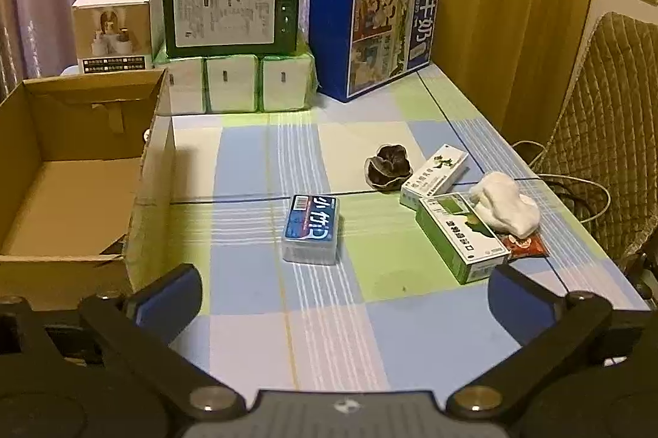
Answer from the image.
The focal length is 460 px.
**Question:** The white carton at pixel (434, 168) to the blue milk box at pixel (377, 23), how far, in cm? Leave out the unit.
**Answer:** 30.2

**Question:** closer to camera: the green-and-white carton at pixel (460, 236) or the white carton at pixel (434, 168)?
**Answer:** green-and-white carton

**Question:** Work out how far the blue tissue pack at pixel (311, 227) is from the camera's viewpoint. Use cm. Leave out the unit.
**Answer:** 46.4

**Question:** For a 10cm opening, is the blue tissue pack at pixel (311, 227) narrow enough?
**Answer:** yes

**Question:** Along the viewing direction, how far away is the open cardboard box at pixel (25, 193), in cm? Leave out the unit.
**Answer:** 48.3

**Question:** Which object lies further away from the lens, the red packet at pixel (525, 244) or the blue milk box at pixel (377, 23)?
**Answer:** blue milk box

